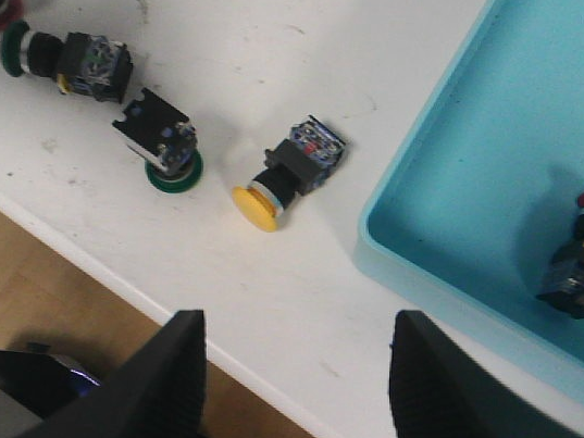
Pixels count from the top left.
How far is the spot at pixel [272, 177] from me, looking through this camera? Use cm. About 34.6 cm from the camera.
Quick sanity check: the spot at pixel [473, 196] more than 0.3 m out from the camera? yes
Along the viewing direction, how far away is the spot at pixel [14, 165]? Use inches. Depth: 14.8 in.
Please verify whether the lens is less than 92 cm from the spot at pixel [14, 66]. yes
